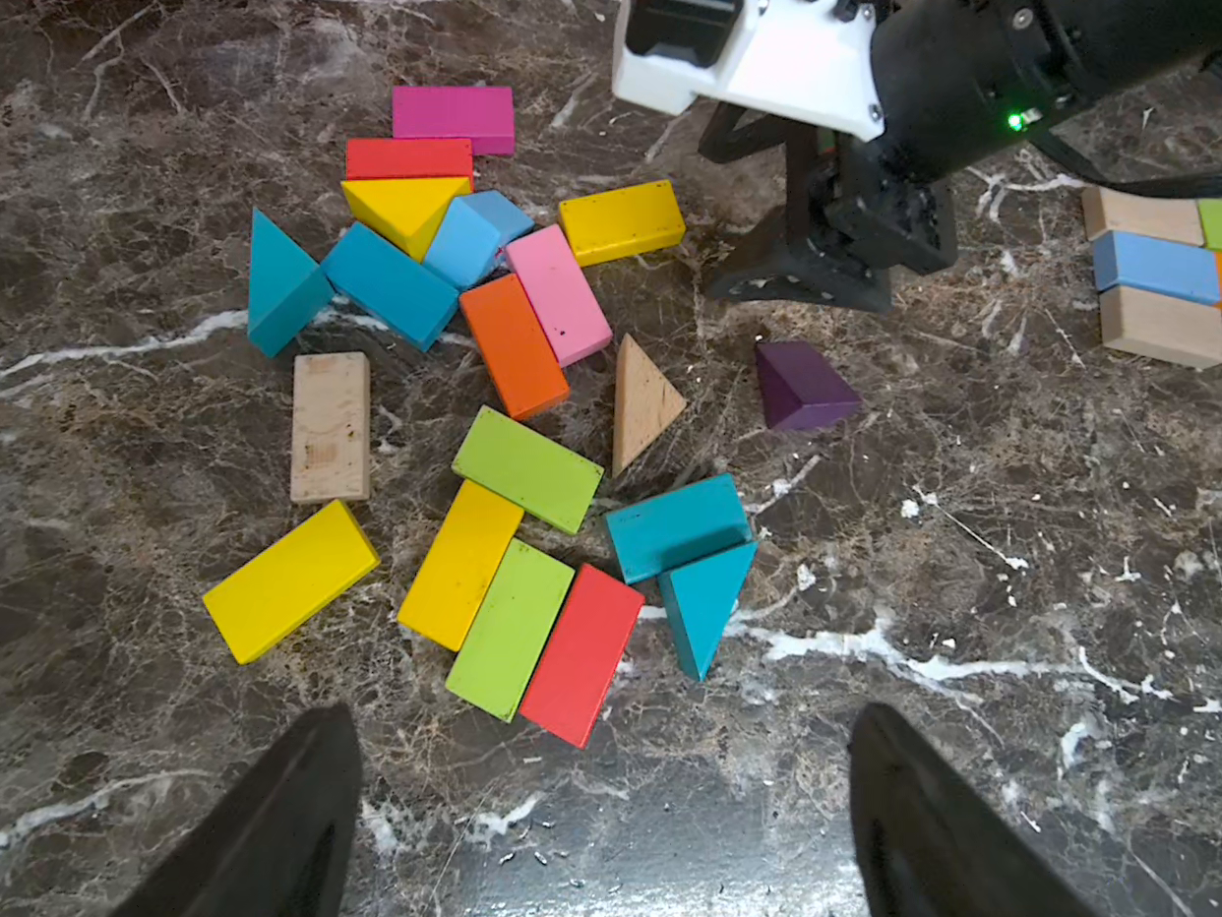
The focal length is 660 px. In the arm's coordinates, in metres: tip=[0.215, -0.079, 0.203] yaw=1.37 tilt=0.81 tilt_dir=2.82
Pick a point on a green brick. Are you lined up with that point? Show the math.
Green brick: pixel (508, 631)
Going straight down, the gripper lands at: (541, 660)
Gap right in the picture ≈ -0.013 m
Gap up in the picture ≈ 0.011 m
Picture right, in the arm's axes = (cos(yaw), sin(yaw)) = (cos(1.37), sin(1.37)) = (0.199, 0.980)
Picture up, in the arm's axes = (-sin(yaw), cos(yaw)) = (-0.980, 0.199)
Move = gap right · picture right + gap up · picture up = -0.013 · (0.199, 0.980) + 0.011 · (-0.980, 0.199) = (-0.013, -0.011) m
Target = tip + move = (0.215, -0.079) + (-0.013, -0.011) = (0.202, -0.090) m
Length of the move = √((-0.013)² + (-0.011)²) = 0.017 m
Lined up (within 0.02 m)? 0.017 < 0.02, so yes
